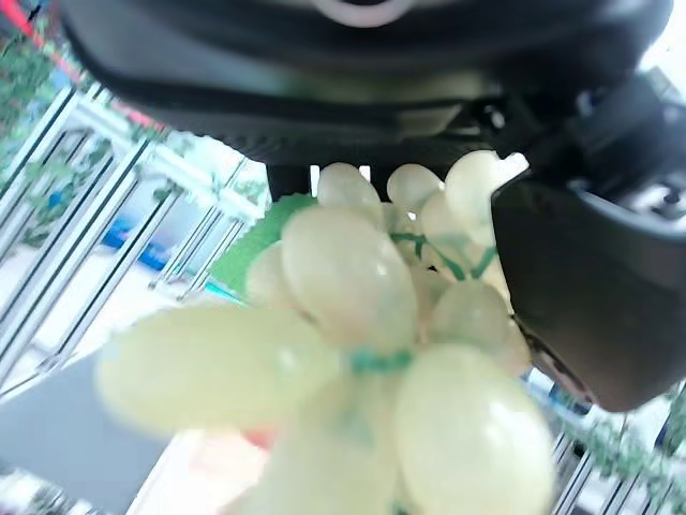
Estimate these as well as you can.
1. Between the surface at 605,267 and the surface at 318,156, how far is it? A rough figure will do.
~7 cm.
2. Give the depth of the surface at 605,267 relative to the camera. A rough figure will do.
~6 cm.
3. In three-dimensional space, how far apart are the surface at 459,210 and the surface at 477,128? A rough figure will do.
~3 cm.
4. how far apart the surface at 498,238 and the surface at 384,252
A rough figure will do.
~3 cm.
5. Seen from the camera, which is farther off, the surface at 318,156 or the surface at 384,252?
The surface at 318,156.
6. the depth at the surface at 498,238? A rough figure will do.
~7 cm.
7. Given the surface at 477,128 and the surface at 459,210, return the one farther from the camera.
The surface at 459,210.
